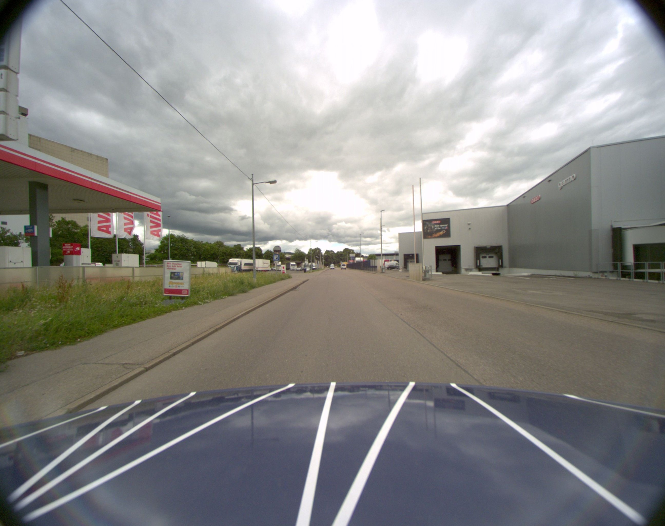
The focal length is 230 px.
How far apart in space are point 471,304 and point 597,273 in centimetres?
1629

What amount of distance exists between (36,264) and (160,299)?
5.66 m

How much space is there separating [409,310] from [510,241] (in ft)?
112

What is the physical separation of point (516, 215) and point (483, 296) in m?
27.4

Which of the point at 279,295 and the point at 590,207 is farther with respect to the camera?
the point at 590,207

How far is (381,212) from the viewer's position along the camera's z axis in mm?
36122

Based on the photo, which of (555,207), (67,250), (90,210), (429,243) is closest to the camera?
(67,250)

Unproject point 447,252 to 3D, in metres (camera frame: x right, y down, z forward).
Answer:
(20.59, -2.41, 42.46)

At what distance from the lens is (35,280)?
8.55m

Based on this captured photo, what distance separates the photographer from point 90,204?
12.9m

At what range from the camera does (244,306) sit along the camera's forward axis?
31.1 feet

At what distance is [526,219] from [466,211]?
871 cm

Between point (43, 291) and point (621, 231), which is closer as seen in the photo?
point (43, 291)

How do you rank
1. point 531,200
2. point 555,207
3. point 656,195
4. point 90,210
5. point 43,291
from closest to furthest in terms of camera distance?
point 43,291 → point 90,210 → point 656,195 → point 555,207 → point 531,200

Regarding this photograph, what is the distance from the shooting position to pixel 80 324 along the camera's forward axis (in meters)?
5.39

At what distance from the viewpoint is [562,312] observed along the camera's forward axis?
6686 mm

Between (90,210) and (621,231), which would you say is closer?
(90,210)

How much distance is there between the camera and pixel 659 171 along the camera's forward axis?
15681 mm

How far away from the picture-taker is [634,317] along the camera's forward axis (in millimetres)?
6077

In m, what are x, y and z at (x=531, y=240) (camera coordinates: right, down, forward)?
(22.43, -2.82, 26.45)

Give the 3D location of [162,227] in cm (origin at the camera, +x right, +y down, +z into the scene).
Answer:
(-2287, -510, 3118)

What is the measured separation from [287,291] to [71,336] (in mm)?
10355

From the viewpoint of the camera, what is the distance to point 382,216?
1419 inches
